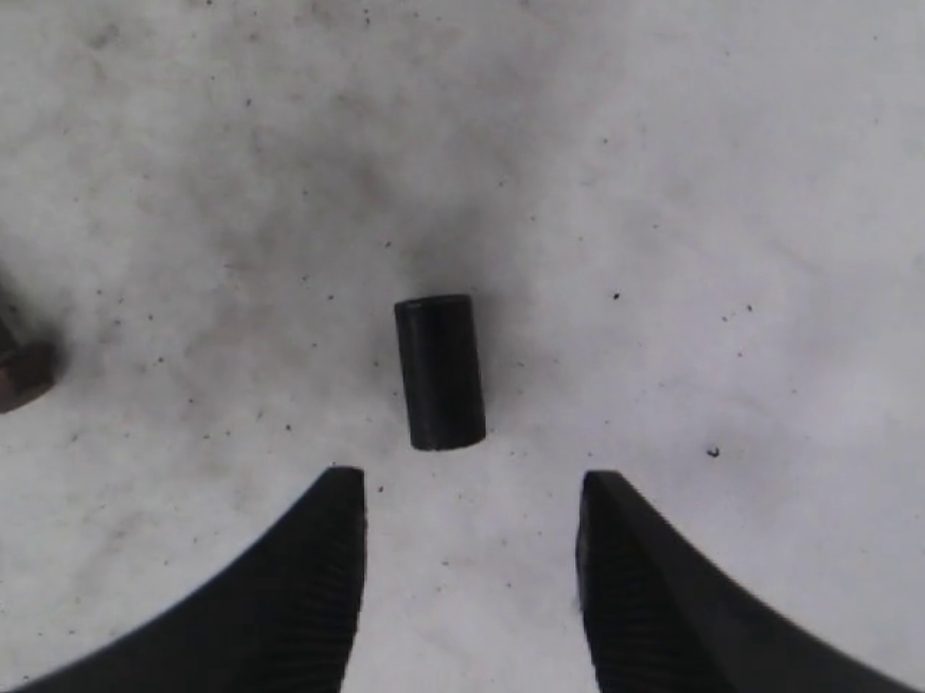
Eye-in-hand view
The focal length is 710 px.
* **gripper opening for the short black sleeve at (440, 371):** 17 mm
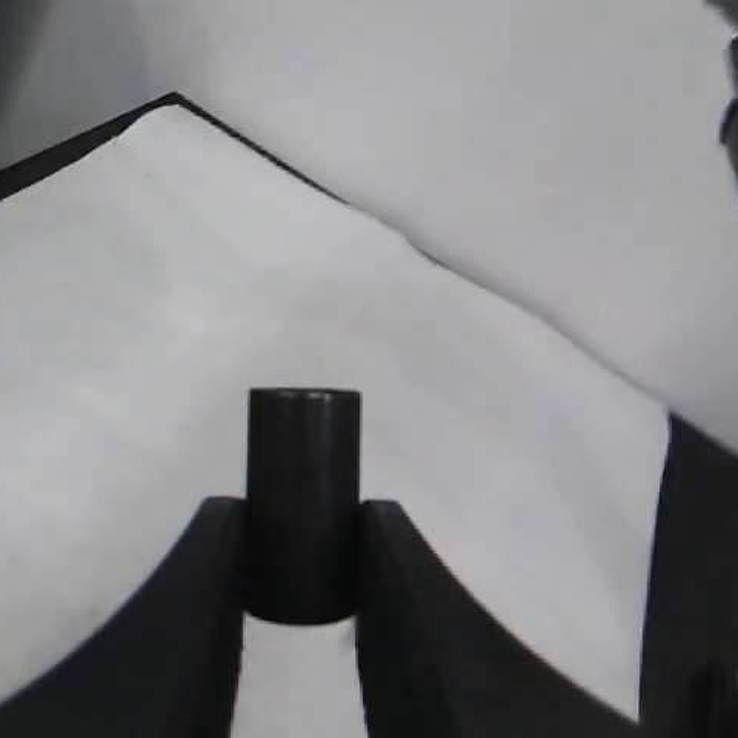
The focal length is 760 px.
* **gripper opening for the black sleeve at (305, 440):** 17 mm
